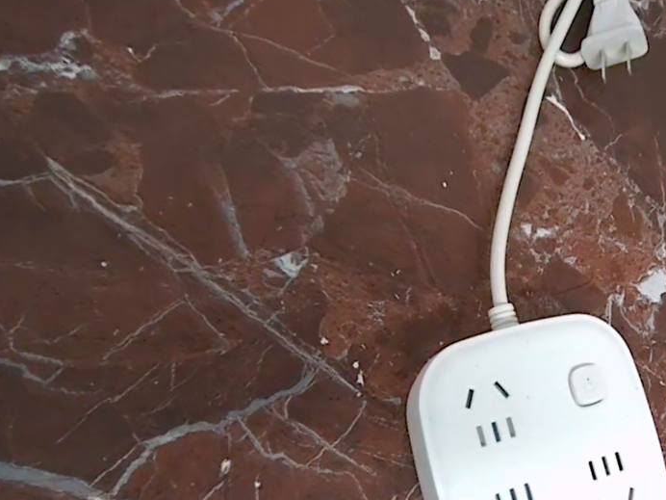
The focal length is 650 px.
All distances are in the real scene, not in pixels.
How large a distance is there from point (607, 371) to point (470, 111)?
0.445 feet

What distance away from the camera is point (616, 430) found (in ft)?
0.792

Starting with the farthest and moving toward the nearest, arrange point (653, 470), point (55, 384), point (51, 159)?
point (51, 159) → point (55, 384) → point (653, 470)

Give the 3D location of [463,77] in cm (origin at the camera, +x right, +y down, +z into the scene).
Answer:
(6.5, -7.7, 32.4)

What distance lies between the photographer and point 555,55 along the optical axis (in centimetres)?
32.7

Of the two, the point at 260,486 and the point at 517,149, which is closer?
the point at 260,486

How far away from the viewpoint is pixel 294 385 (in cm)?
26.9

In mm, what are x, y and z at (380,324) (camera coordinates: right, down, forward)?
(21, 30, 280)

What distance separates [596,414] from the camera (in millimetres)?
242

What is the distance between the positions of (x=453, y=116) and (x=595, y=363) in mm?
130

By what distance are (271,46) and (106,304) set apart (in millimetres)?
125

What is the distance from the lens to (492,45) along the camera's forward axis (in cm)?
33.2

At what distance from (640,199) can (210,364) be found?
0.707 feet

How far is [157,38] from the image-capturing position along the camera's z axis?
1.031 feet

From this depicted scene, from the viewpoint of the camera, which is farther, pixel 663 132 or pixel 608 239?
pixel 663 132

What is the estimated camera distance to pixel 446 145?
311 mm

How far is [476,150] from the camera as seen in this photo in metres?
0.311

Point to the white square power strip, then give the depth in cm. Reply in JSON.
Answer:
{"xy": [541, 459], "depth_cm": 23.5}
